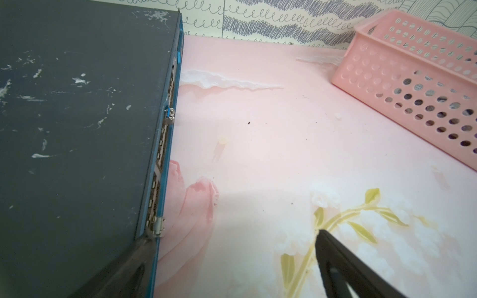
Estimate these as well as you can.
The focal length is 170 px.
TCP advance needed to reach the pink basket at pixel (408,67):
18.8cm
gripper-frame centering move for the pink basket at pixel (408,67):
Right by 23.8cm; up by 7.3cm
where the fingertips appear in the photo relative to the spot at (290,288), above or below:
Above
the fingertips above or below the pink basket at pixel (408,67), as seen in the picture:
Below
